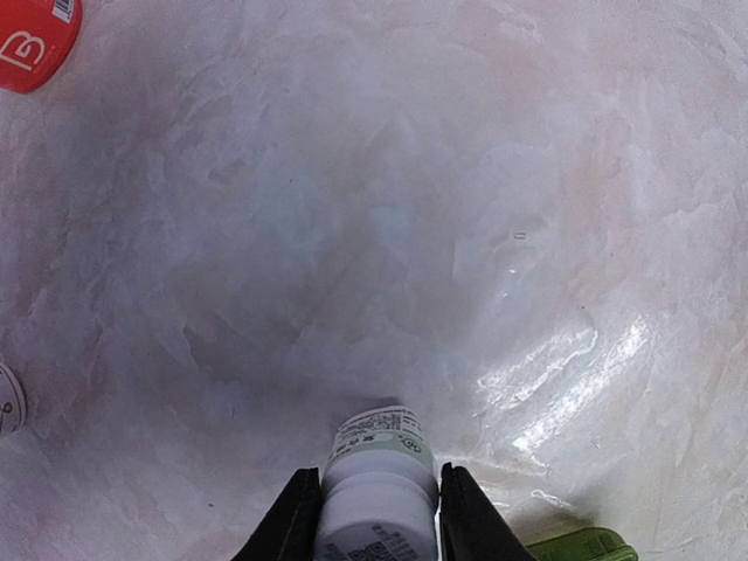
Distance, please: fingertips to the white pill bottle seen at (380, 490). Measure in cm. Roughly 2.0 centimetres.
